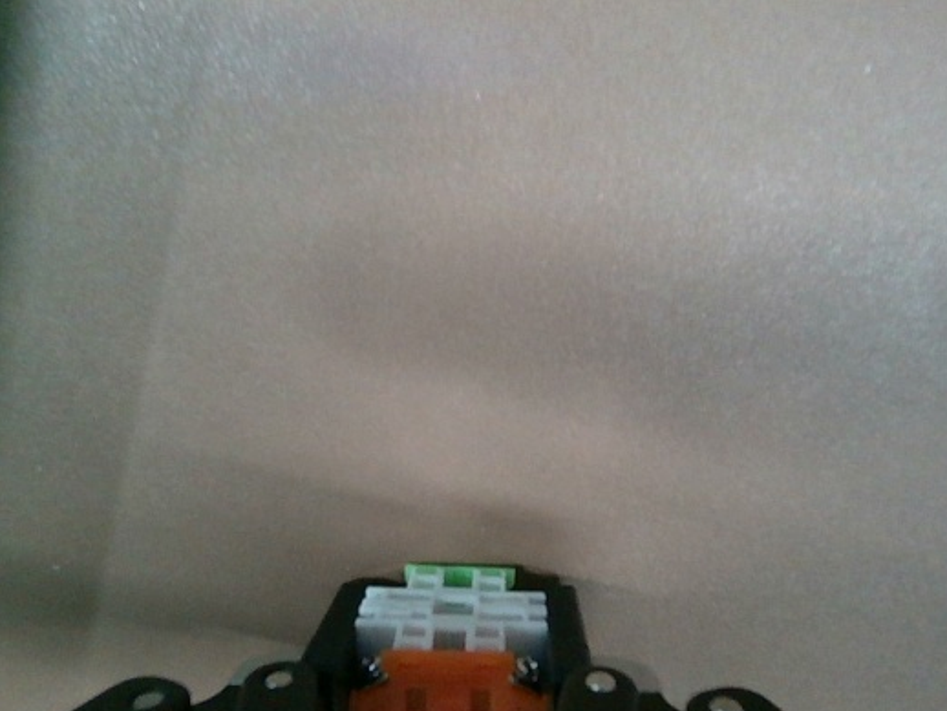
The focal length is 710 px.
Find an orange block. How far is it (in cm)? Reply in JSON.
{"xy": [441, 693], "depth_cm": 12.5}
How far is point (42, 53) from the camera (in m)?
0.120
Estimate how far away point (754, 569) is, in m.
0.154
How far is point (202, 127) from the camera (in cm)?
12.5
